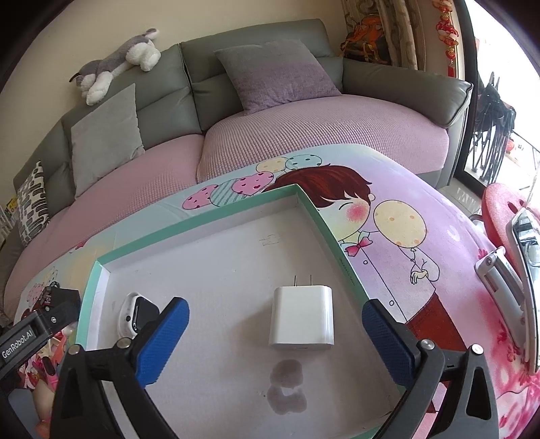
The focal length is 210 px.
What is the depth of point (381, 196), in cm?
21.7
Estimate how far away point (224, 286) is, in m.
0.18
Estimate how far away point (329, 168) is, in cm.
27.9
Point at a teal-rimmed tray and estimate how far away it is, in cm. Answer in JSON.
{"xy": [199, 233], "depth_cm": 23.0}
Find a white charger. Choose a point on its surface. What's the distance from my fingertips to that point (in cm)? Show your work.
Where the fingertips would meet: pixel (275, 295), depth ≈ 12.9 cm
White charger: pixel (301, 319), depth ≈ 12.6 cm
Ahead = object depth - fingertip depth = 12.6 - 12.9 = -0.3 cm
Right of the fingertips ≈ 1.7 cm
Down from the fingertips ≈ 1.6 cm
Total distance = sqrt(ahead^2 + right^2 + down^2) = sqrt((-0.3)^2 + 1.7^2 + 1.6^2) = 2.4 cm
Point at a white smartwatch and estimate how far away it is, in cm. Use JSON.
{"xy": [135, 312], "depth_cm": 14.2}
